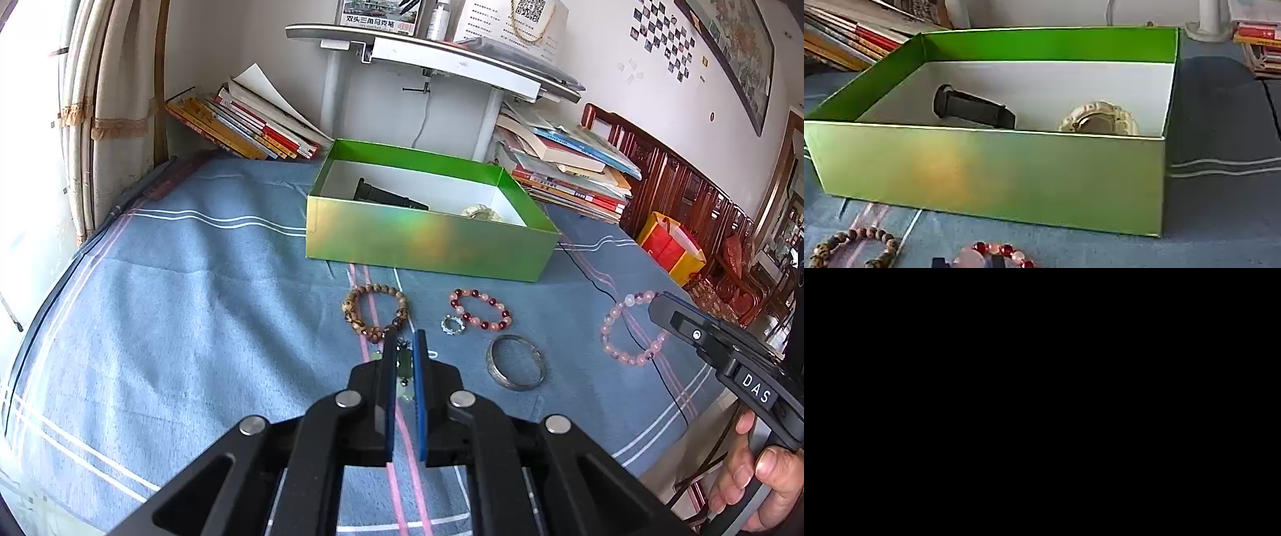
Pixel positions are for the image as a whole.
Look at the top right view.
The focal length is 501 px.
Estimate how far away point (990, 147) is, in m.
0.31
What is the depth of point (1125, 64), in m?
0.45
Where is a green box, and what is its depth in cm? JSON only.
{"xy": [993, 178], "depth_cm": 32.7}
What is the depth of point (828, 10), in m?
0.62
